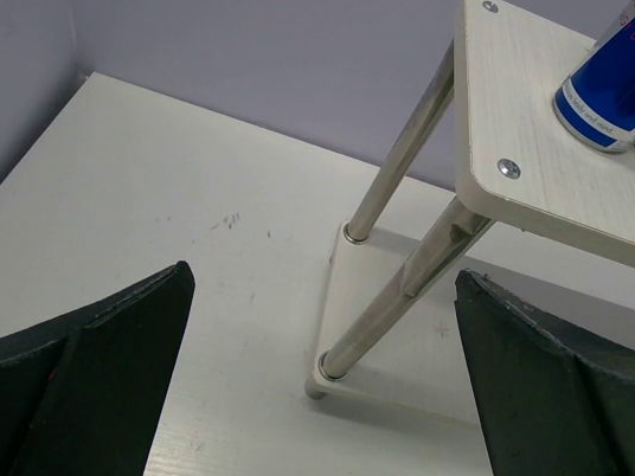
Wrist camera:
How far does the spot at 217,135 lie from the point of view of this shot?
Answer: Approximately 0.639 m
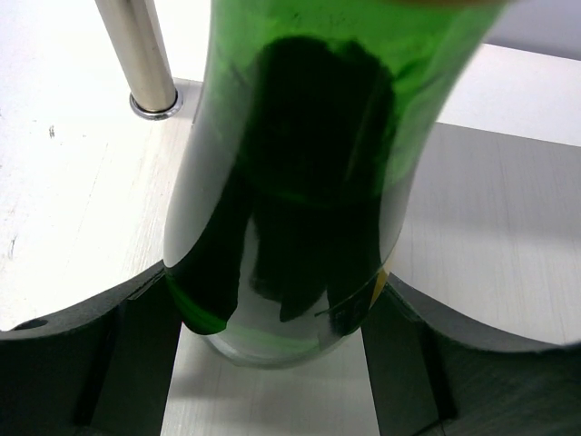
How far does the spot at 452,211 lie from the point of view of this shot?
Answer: Approximately 0.212 m
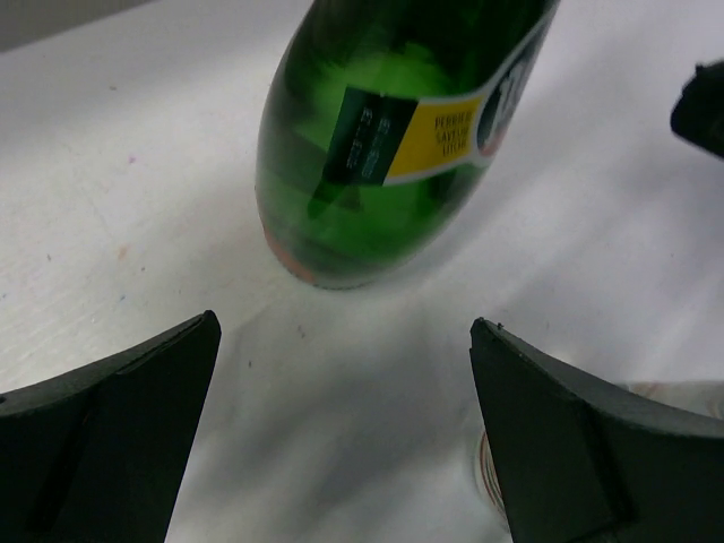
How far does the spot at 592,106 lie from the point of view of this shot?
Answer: Approximately 0.263 m
